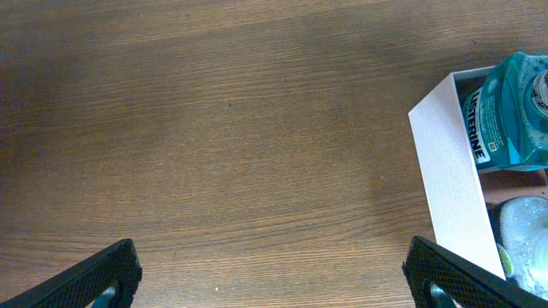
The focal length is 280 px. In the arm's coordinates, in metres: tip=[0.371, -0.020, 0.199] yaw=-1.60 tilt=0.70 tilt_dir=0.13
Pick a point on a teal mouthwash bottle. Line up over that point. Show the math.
Teal mouthwash bottle: pixel (505, 108)
Going straight down, the gripper lands at: (298, 230)
Error right in the image ~ 0.140 m
Error up in the image ~ 0.082 m
Image right, in the arm's axes = (cos(yaw), sin(yaw)) = (cos(-1.60), sin(-1.60)) = (-0.029, -1.000)
Image up, in the arm's axes = (-sin(yaw), cos(yaw)) = (1.000, -0.029)
Move = error right * image right + error up * image up = 0.140 * (-0.029, -1.000) + 0.082 * (1.000, -0.029) = (0.078, -0.142) m
New position = tip + move = (0.371, -0.020) + (0.078, -0.142) = (0.449, -0.162) m
Length of the move = sqrt(0.078**2 + (-0.142)**2) = 0.162 m
Lined up to begin with (within 0.02 m)? 0.162 >= 0.02, so no
